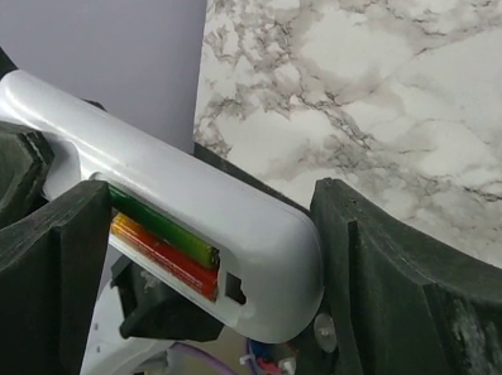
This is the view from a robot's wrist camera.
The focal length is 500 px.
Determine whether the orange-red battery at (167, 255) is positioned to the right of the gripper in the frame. No
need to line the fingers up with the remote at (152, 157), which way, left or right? left
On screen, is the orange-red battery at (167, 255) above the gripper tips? No
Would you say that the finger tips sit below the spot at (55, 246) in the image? No
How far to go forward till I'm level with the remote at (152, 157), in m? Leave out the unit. 0.008
